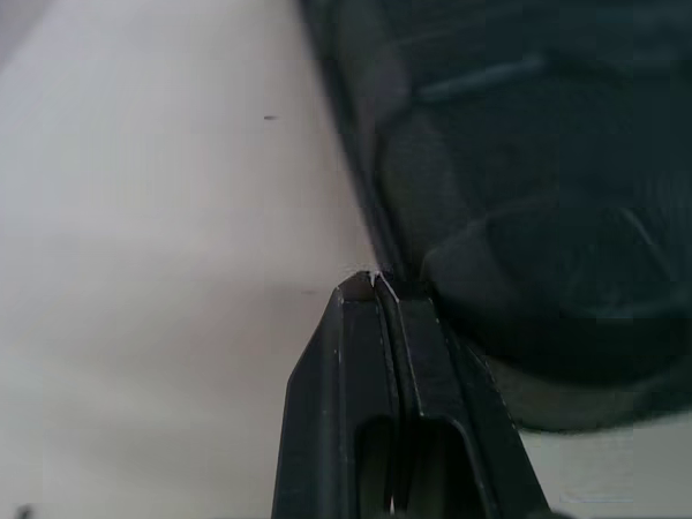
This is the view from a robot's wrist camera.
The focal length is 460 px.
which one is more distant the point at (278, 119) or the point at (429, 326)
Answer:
The point at (278, 119)
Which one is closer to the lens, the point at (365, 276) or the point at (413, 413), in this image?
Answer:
The point at (413, 413)
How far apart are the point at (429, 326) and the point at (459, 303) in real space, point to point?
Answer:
1.0 centimeters
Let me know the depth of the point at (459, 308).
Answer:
7.7 centimeters
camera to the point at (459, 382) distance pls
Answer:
6.4 centimeters
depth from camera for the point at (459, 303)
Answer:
7.7 centimeters
